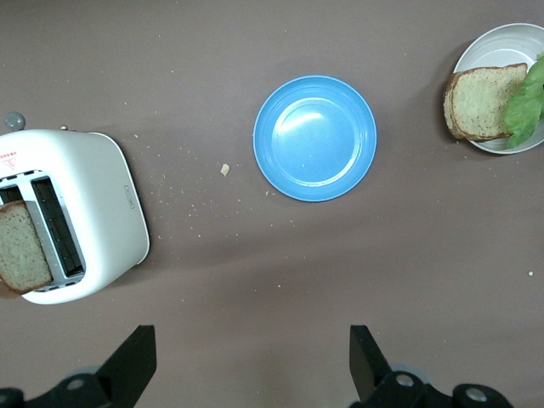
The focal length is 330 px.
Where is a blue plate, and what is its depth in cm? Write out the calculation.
Pixel: (314, 132)
Opposite edges: (314, 76), (314, 201)
Size in the image = 201 - 76 = 125 px
True size: about 19.9 cm
Distance = focal length * true size / size in the image = 330 * 19.9 / 125 = 52.5 cm
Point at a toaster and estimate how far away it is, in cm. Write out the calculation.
Pixel: (70, 176)
Opposite edges: (52, 130), (92, 293)
Size in the image = sqrt((92 - 52)^2 + (293 - 130)^2) = 168 px
True size: about 21.1 cm
Distance = focal length * true size / size in the image = 330 * 21.1 / 168 = 41.4 cm
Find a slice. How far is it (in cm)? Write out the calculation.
Pixel: (478, 93)
Opposite edges: (485, 67), (485, 139)
Size in the image = 139 - 67 = 72 px
True size: about 11.0 cm
Distance = focal length * true size / size in the image = 330 * 11.0 / 72 = 50.4 cm
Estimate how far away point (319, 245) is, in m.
0.577
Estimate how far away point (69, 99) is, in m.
0.537
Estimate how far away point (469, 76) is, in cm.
49.8
